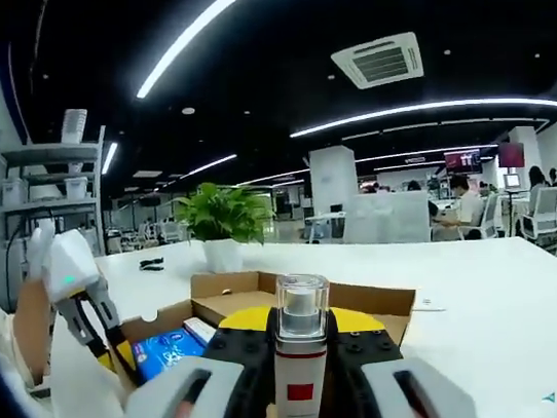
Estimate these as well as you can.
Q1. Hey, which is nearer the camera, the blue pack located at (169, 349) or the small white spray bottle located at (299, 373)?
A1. Closer: the small white spray bottle

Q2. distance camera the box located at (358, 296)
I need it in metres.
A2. I'd estimate 0.29 m.

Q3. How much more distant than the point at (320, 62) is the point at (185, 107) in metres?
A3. About 0.78 m.

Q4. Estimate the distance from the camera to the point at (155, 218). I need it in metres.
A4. Looks like 4.88 m.

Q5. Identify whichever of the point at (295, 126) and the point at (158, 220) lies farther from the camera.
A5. I'd go with the point at (158, 220).

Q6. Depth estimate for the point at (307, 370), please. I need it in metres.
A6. Estimated at 0.09 m.

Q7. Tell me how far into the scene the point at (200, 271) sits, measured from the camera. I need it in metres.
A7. It's roughly 0.80 m from the lens.

